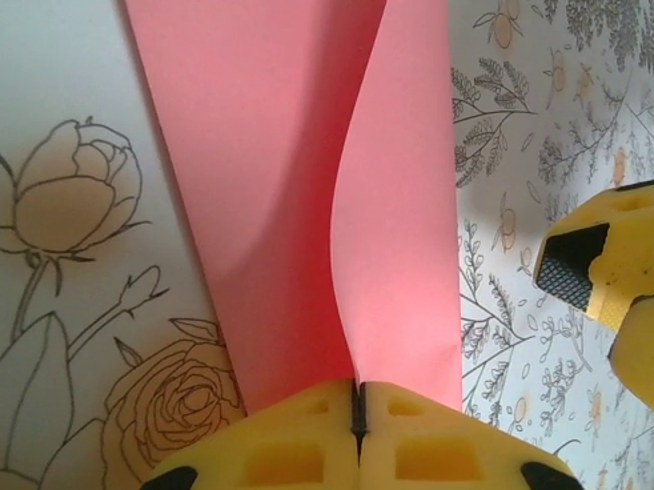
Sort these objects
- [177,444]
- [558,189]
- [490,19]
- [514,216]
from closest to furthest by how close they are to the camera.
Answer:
[177,444], [490,19], [514,216], [558,189]

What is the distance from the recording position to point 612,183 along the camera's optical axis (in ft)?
0.807

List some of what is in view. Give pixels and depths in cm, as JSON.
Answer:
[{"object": "paper plane", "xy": [276, 137], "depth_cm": 9.2}]

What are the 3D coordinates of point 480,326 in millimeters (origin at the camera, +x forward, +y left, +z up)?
(159, -47, -25)

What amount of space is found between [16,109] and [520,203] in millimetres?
149

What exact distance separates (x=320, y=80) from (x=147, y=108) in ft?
0.111

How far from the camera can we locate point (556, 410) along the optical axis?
0.695ft

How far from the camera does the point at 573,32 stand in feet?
0.645

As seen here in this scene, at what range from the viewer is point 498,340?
16.9 cm

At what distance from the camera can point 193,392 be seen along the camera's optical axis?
0.088 m

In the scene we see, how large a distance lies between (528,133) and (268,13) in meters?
0.116

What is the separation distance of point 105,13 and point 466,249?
111mm

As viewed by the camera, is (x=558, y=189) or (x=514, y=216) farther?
(x=558, y=189)

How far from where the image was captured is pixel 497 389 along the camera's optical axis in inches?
6.73

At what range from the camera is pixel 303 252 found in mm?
98

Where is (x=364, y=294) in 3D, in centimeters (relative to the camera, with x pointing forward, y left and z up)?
(10.5, -0.8, -1.0)

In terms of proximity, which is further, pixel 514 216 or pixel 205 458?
pixel 514 216

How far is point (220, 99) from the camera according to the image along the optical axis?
8.4 cm
